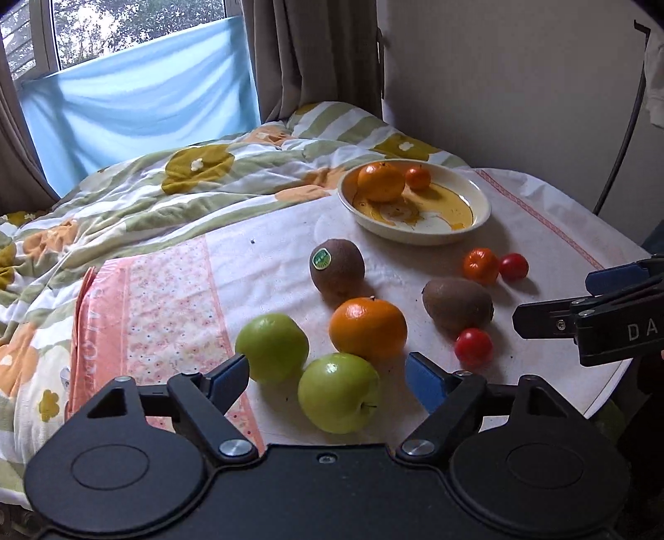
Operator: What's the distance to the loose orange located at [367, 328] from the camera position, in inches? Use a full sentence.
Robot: In this image, the depth of the loose orange located at [367, 328] is roughly 8.3 inches.
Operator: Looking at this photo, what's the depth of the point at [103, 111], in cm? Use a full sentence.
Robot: The point at [103, 111] lies at roughly 96.8 centimetres from the camera.
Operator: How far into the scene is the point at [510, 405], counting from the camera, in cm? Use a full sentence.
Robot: From where the picture was taken, the point at [510, 405] is about 8.2 centimetres away.
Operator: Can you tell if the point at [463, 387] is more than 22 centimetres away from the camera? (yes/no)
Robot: no
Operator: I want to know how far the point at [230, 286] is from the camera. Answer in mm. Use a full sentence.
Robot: From the viewpoint of this photo, the point at [230, 286] is 308 millimetres away.
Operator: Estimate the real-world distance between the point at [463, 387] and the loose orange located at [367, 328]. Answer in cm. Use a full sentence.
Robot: From the point at [463, 387] to the loose orange located at [367, 328] it is 12.4 centimetres.
